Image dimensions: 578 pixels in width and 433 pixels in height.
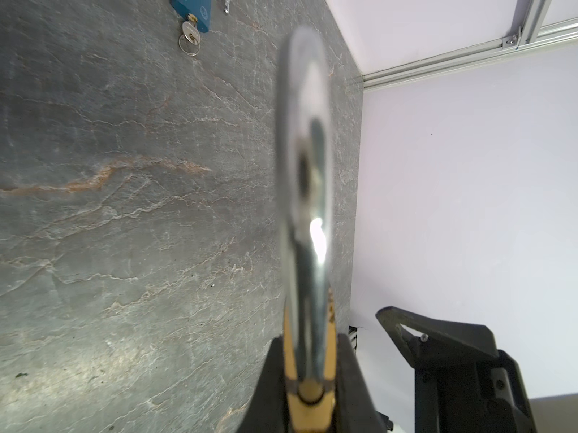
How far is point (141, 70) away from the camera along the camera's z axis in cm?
21.4

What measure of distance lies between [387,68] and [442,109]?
0.197 metres

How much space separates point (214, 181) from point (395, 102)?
65.8 cm

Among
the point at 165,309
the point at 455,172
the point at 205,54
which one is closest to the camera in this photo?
the point at 165,309

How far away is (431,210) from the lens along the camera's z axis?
638mm

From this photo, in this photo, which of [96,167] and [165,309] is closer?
[96,167]

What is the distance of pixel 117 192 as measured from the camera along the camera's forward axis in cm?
20.3

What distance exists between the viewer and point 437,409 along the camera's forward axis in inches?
6.48

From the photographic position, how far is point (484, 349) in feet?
0.486

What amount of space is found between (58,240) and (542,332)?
0.816 metres

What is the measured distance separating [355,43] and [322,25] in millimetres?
196

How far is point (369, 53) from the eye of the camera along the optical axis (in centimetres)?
66.0

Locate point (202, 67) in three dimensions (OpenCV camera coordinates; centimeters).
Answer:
(-9.0, -14.8, 26.3)

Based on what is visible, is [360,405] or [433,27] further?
[433,27]

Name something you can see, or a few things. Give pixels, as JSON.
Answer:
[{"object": "shackle", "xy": [305, 169]}]

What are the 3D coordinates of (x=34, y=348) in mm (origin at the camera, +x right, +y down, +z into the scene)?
(-162, 79, 169)

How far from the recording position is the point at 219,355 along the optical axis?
29.3cm

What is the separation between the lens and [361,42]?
0.627m
